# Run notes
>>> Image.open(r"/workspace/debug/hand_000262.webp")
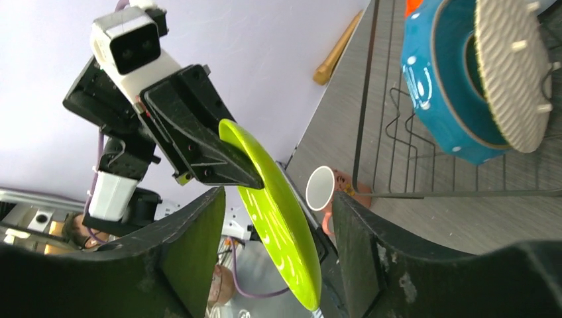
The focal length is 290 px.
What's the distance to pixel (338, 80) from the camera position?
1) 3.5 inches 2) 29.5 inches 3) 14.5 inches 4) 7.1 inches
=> 2)
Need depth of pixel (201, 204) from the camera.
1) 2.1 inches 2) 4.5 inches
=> 2)
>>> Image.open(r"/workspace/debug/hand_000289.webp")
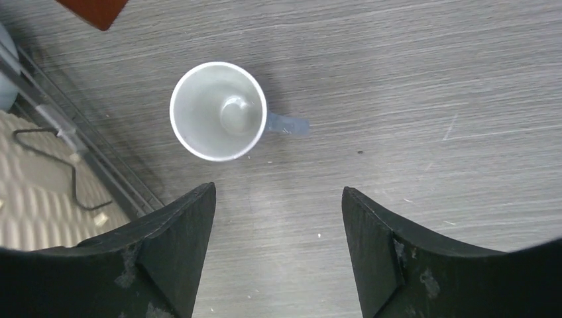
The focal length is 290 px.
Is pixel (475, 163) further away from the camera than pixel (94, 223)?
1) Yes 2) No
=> 1)
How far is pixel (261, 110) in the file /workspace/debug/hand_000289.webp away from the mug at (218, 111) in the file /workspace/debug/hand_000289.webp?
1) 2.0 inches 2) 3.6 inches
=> 2)
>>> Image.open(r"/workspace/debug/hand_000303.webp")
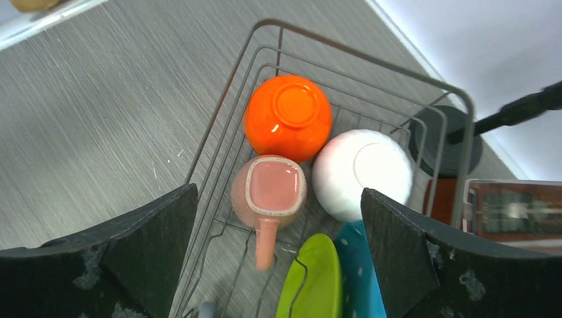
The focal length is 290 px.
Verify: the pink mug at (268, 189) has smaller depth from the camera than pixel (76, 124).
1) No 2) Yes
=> 2)
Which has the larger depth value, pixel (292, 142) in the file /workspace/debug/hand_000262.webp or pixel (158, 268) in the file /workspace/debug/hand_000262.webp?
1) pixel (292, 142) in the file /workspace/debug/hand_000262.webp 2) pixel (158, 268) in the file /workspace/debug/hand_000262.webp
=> 1)
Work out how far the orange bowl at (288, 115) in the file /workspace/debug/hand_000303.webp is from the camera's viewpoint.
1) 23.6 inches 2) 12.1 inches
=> 2)
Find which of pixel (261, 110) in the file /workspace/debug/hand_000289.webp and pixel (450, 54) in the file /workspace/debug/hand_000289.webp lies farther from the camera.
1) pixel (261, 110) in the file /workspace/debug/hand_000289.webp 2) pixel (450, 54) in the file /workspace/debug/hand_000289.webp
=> 2)
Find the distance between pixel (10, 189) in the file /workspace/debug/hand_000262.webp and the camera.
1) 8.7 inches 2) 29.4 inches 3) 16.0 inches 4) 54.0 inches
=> 2)
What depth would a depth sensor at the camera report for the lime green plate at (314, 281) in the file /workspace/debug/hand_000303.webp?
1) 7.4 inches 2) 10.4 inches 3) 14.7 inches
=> 2)
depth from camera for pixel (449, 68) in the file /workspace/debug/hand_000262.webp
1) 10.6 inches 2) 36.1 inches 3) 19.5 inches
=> 1)
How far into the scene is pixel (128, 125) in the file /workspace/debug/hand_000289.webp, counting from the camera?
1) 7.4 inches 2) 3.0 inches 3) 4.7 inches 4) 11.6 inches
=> 4)
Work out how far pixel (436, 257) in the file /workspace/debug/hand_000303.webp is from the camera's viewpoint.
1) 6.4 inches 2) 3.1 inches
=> 2)
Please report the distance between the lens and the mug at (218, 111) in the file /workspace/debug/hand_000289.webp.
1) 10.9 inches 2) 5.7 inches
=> 1)
